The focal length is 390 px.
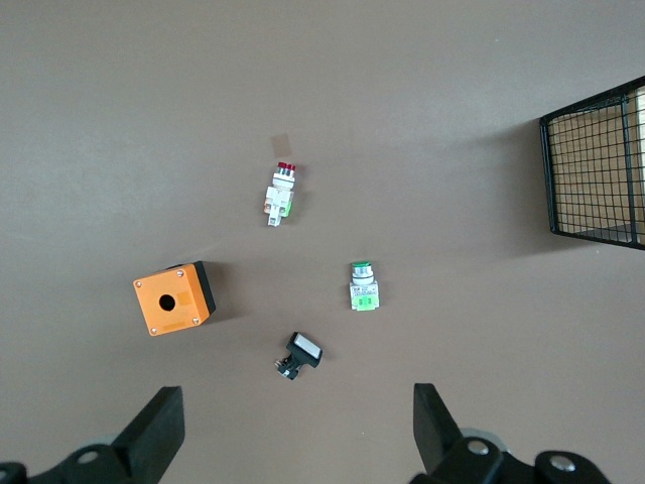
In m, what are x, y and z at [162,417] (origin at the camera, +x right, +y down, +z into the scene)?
(-0.055, 0.058, 0.131)

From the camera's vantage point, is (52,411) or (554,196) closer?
(554,196)

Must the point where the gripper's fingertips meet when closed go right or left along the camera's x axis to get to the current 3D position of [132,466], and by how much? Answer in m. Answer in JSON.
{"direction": "left", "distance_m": 0.046}

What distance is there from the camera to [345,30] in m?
0.505

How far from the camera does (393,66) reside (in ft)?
1.672

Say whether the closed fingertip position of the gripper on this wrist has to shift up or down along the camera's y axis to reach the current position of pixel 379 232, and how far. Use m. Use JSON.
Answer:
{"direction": "up", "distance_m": 0.081}

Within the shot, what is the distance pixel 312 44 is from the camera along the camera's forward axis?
1.671 feet

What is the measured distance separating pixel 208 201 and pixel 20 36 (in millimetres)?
329

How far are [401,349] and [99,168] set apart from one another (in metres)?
0.498

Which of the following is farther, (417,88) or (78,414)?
(78,414)

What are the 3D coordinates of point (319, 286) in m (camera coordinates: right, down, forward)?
(-0.008, 0.057, 0.555)

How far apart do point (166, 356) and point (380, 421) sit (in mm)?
333

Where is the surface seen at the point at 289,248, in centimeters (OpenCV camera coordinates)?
(-5.0, 0.3, 54.8)

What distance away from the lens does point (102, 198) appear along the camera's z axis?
0.548m

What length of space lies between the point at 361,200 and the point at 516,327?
286 millimetres

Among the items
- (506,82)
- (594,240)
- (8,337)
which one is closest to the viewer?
(594,240)

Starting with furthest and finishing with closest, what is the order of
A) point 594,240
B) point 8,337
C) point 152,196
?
1. point 8,337
2. point 152,196
3. point 594,240

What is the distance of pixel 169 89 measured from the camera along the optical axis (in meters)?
0.524

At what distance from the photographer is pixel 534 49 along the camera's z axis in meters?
0.501

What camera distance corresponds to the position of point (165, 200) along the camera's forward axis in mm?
545

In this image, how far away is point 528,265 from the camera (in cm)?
54.0

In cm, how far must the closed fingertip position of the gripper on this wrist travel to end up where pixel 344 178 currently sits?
40.0

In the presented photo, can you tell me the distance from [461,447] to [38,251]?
645 mm

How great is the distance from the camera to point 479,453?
101 millimetres

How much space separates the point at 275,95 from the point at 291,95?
0.022 metres

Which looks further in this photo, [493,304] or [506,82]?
[493,304]

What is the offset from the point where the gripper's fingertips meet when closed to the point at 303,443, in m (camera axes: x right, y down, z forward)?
(-0.023, 0.237, 0.426)
